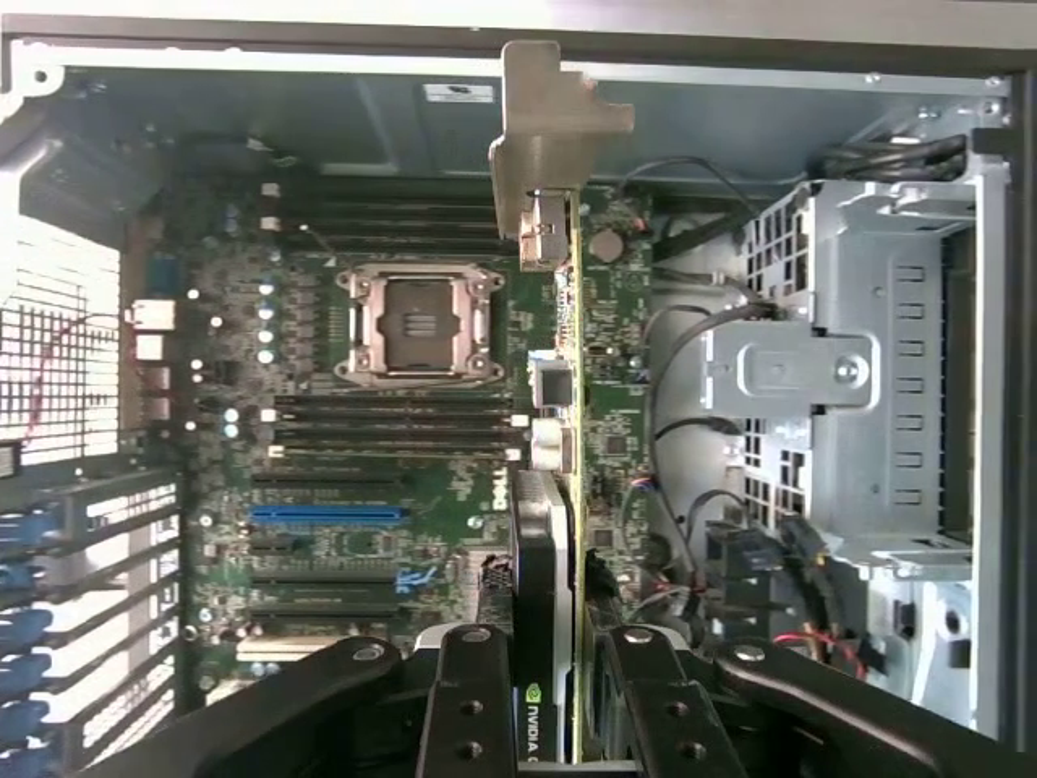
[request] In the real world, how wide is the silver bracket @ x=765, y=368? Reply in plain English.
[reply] In reality, the silver bracket @ x=765, y=368 is 48 mm wide.
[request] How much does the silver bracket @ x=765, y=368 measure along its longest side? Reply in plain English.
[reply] The real-world length of the silver bracket @ x=765, y=368 comes to approximately 86 mm.
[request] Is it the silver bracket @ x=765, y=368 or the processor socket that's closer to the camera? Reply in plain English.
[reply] In the depth comparison of the silver bracket @ x=765, y=368 and the processor socket, the closer one is the silver bracket.
